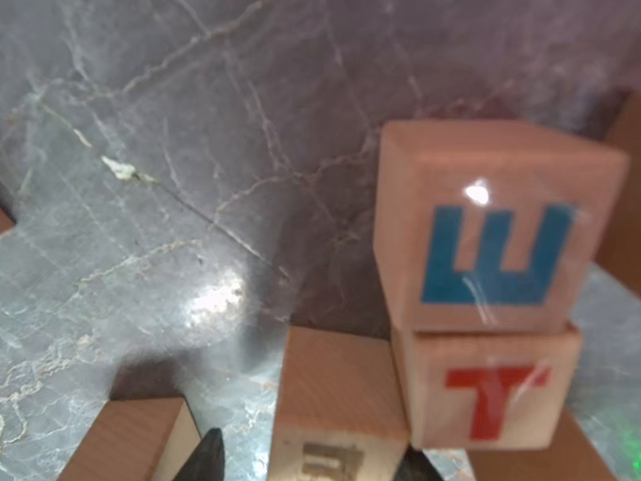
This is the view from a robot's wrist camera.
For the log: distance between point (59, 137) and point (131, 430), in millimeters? 81 millimeters.
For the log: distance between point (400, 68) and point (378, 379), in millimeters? 67 millimeters.
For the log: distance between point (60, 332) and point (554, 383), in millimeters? 130 millimeters.
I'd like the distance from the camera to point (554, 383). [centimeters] 6.7 centimeters.
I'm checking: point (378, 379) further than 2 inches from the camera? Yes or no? Yes.
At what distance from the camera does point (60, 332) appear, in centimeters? 9.9 centimeters.
